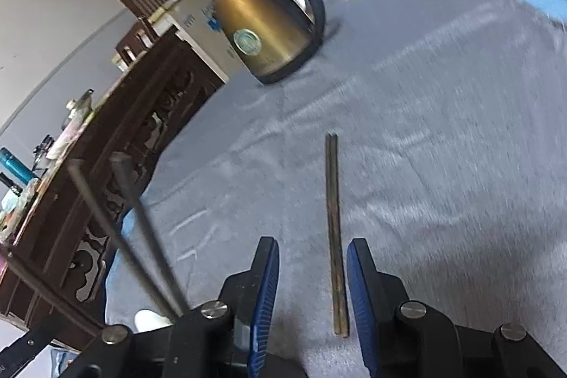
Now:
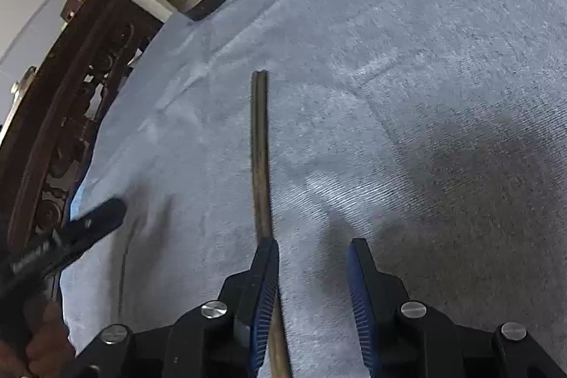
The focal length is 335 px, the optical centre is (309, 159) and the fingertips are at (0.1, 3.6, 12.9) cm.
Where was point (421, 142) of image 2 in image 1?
[440, 185]
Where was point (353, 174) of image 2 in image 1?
[397, 200]
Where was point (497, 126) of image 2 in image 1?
[483, 176]
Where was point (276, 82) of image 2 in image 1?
[343, 142]
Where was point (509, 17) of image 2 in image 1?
[498, 112]
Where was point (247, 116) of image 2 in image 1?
[321, 163]
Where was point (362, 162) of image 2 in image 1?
[403, 194]
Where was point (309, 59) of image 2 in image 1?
[368, 130]
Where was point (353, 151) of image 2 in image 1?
[397, 187]
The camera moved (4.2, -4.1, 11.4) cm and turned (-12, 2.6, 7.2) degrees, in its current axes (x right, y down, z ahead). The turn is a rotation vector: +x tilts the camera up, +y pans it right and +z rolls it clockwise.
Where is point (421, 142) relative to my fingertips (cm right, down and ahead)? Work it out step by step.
Match in image 1: (440, 185)
Lens distortion: small
With the camera's turn undone = (440, 185) rotated by (12, -2.6, -7.2) degrees = (422, 99)
Shift in y = 99 - 142 = -43 px
Pixels from centre = 99 - 159 = -60 px
Depth = (focal length × move down - pixels from centre × move ahead) / shift = (335 × (-4.1) - (-60) × 11.4) / (-43) = (-1373.5 - (-684)) / (-43) = -689.5 / (-43) = 16.0 cm
Right of the camera ≈ 5.6 cm
Down from the camera ≈ -0.8 cm
From the fingertips = (right, down, depth) - fingertips = (5.6, -0.8, 16.0) - (0.1, 3.6, 12.9) = (5.5, -4.4, 3.1) cm
Between the fingers? no
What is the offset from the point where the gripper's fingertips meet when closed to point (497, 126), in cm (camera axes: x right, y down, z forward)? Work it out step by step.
Match in image 1: (483, 176)
Lens distortion: too large to triangulate
Depth ≈ 13.9 cm
Right of the camera ≈ 8.8 cm
Down from the camera ≈ -1.5 cm
From the fingertips = (right, down, depth) - fingertips = (8.8, -1.5, 13.9) - (0.1, 3.6, 12.9) = (8.7, -5.1, 1.0) cm
Between the fingers? no
